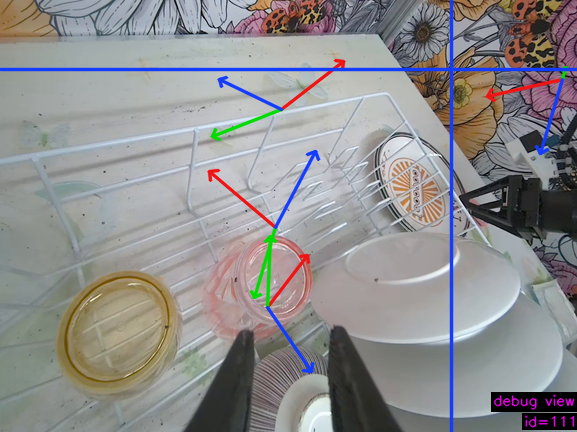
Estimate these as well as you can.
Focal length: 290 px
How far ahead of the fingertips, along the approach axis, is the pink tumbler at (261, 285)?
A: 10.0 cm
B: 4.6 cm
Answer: A
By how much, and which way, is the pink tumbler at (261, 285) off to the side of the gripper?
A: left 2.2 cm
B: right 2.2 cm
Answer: A
